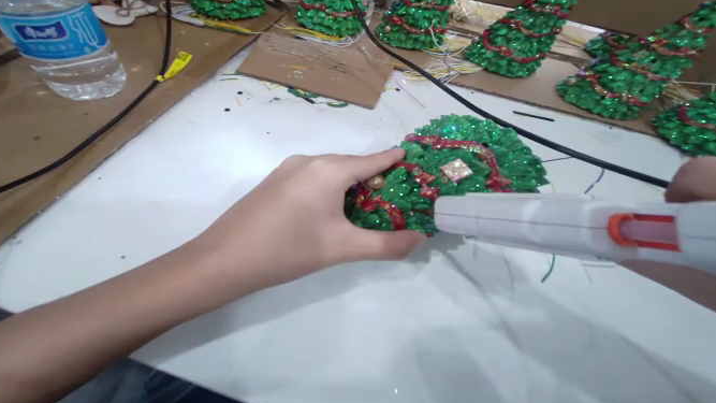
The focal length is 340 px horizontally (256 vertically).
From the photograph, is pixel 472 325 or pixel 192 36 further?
pixel 192 36

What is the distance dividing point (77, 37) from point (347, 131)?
238 mm

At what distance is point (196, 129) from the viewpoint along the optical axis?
27.8 centimetres

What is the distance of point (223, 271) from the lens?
155 millimetres

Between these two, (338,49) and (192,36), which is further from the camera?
(338,49)

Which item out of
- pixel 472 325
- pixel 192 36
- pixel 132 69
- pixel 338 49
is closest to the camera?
pixel 472 325

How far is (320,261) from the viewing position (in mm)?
171

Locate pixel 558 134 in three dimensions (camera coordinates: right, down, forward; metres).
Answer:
(0.217, -0.098, 0.385)

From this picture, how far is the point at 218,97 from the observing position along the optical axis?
0.307 meters

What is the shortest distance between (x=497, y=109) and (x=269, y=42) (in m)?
0.295

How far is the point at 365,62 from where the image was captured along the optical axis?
37.8 centimetres

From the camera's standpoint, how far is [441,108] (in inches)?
14.92

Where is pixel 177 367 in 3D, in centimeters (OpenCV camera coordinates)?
(-9.6, 11.2, 19.9)

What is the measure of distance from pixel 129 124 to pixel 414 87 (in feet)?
1.012

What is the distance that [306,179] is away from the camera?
16.5cm

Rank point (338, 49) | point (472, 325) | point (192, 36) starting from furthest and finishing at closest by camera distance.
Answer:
point (338, 49)
point (192, 36)
point (472, 325)

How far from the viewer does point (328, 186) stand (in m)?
0.169

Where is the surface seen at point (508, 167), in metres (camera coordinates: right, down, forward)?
(0.091, -0.029, 0.218)

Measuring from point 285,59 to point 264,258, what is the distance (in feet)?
1.036

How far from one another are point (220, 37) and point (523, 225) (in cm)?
40.0

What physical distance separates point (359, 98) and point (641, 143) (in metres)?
0.321

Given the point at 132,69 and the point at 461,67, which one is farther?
the point at 461,67

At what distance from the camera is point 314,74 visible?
0.349m
